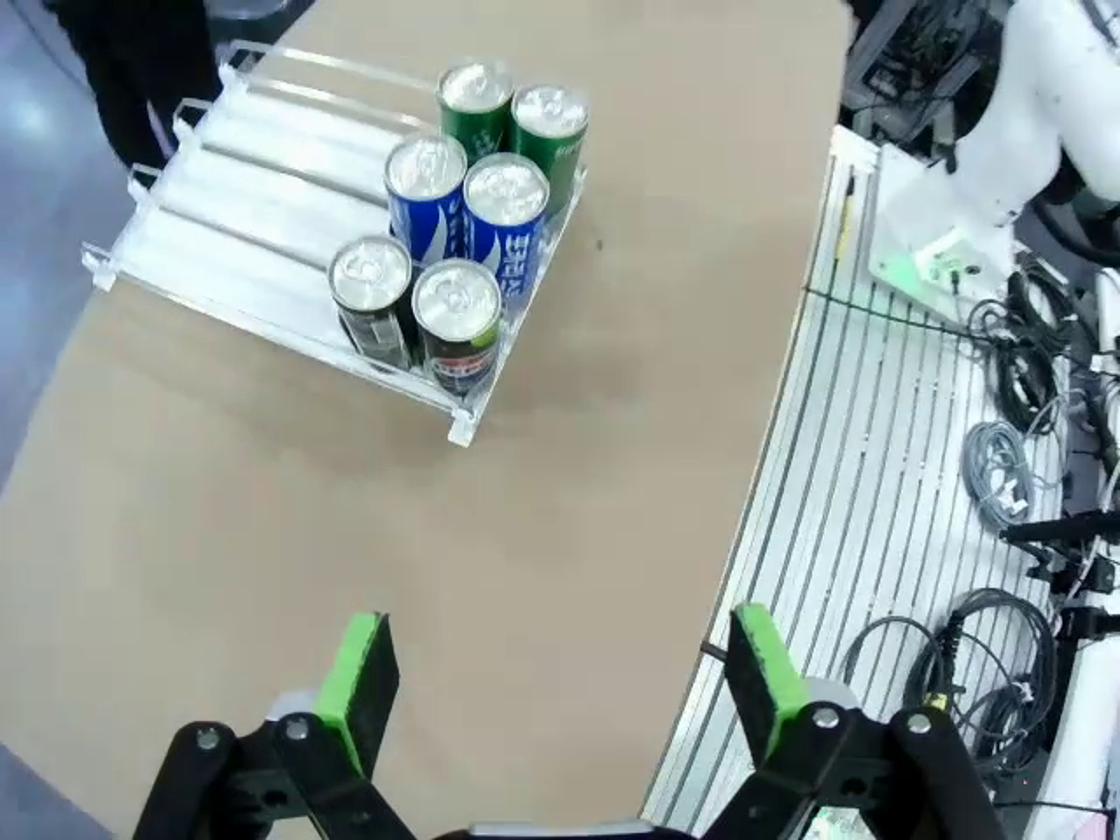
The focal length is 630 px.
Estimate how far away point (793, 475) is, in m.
0.644
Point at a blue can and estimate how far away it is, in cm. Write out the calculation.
Pixel: (508, 184)
Edges: (468, 231), (541, 231)
Apparent span = 541 - 468 = 73 px
True span: about 4.5 cm
Depth = focal length * true span / apparent span = 630 * 4.5 / 73 = 38.8 cm
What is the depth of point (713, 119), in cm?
57.8
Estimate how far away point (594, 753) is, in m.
0.422
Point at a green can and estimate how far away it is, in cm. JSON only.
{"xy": [550, 114], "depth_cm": 38.1}
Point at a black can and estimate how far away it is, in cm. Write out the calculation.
Pixel: (457, 296)
Edges: (419, 328), (497, 328)
Apparent span = 497 - 419 = 78 px
True span: about 4.6 cm
Depth = focal length * true span / apparent span = 630 * 4.6 / 78 = 37.2 cm
